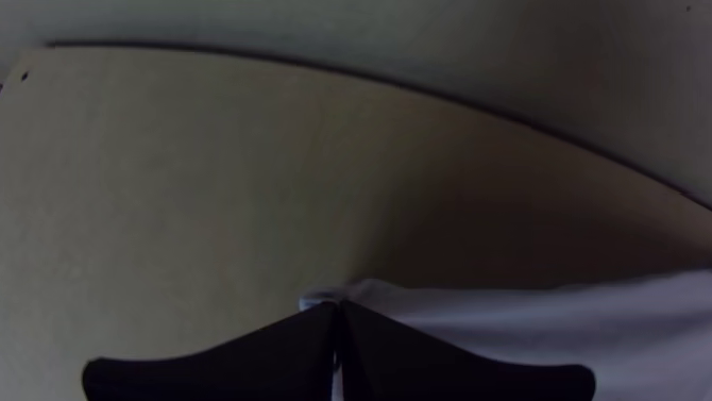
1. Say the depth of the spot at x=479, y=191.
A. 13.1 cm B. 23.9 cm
B
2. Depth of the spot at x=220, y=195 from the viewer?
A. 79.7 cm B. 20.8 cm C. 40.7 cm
B
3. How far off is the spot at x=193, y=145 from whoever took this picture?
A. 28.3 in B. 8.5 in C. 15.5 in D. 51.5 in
B
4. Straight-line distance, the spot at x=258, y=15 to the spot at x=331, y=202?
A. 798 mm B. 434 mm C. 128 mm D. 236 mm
C
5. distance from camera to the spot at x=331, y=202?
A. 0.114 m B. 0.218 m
B
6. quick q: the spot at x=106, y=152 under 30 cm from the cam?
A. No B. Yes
B
